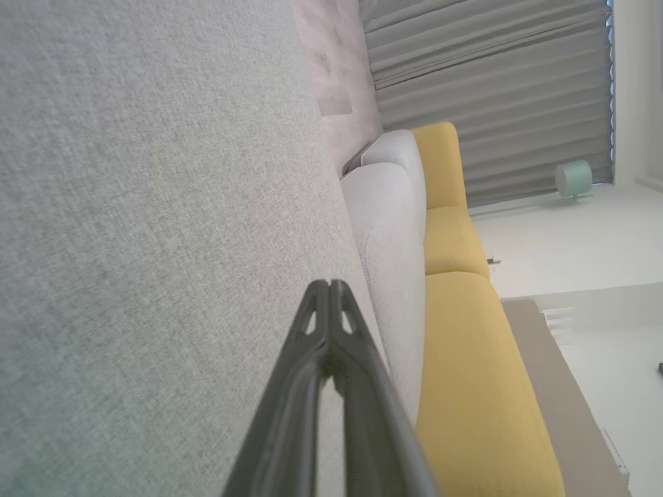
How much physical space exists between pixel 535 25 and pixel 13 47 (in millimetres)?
3939

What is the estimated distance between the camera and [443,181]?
109.75 inches

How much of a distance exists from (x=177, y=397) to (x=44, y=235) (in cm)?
7.5

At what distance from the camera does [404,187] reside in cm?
130.6

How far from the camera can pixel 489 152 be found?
3.463m

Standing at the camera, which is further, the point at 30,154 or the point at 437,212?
the point at 437,212

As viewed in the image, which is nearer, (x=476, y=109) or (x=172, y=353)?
(x=172, y=353)

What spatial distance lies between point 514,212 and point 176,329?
144.61 inches

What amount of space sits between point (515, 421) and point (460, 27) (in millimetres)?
3401

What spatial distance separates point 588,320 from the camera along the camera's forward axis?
72.56 inches

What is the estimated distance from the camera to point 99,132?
0.380ft

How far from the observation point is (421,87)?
132.06 inches

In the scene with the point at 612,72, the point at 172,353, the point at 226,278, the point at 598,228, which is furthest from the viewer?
the point at 612,72

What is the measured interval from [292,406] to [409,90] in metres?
3.770

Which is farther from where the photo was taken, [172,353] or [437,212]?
[437,212]

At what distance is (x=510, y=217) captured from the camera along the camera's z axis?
3.174 metres

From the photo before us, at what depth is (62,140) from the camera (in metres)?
0.104

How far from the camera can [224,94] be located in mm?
187

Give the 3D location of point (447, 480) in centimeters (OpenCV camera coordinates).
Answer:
(27.3, 54.5, 75.8)

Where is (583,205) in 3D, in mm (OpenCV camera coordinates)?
(2237, -384, 2997)

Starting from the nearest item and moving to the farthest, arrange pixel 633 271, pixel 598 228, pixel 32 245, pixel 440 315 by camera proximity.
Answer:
pixel 32 245 → pixel 440 315 → pixel 633 271 → pixel 598 228

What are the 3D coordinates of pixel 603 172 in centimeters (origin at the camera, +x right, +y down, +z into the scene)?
(268.1, -74.6, 331.3)
